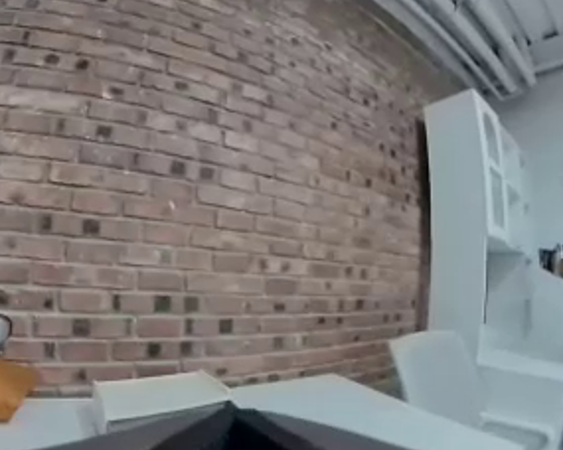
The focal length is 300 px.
Question: Depth of pixel <449, 89> from the viewer?
(a) 71 in
(b) 135 in
Answer: (a) 71 in

Question: Q: distance between pixel <8, 306> and pixel <449, 89>?
(a) 195 in
(b) 95 in
(c) 23 in
(d) 46 in
Answer: (b) 95 in

Question: which one closer to camera, pixel <143, 291> or pixel <492, 295>?
(a) pixel <492, 295>
(b) pixel <143, 291>
Answer: (b) pixel <143, 291>

